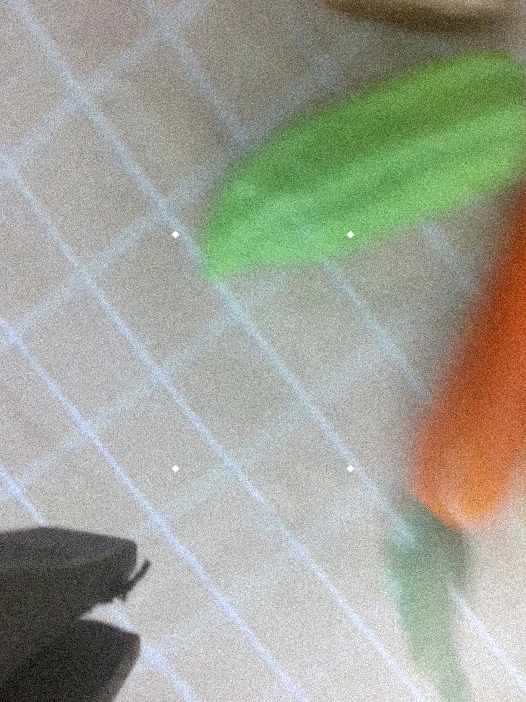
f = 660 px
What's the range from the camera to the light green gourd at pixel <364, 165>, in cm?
It's about 20.6 cm away.

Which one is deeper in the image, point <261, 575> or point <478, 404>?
Probably point <261, 575>.

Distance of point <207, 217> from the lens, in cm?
Somewhere near 24.4 cm.

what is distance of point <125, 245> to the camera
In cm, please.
Estimated at 24.5 cm.

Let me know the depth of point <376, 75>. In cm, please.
The depth is 23.9 cm.

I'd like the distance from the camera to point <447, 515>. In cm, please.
Depth: 24.4 cm.

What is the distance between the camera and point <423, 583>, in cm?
26.6 cm, roughly.

